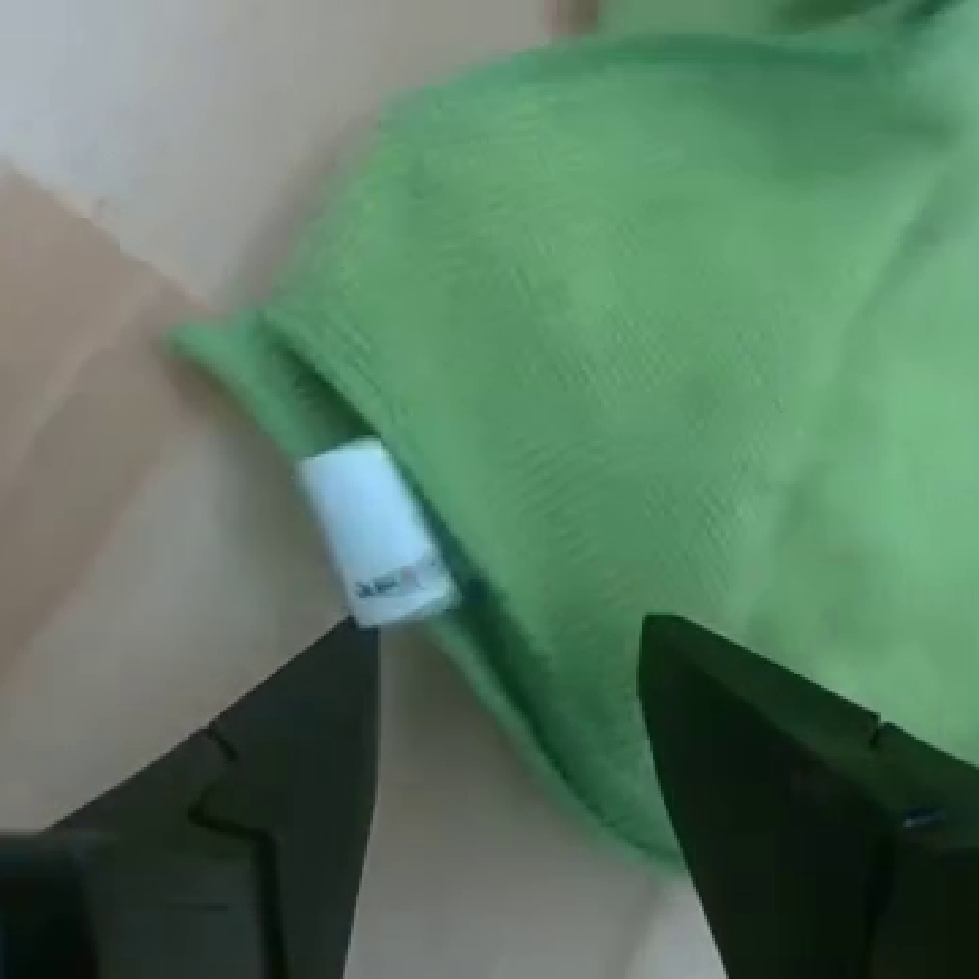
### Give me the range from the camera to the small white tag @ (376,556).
11.2 cm

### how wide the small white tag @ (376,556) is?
1.2 cm

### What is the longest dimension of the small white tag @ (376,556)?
2.3 cm

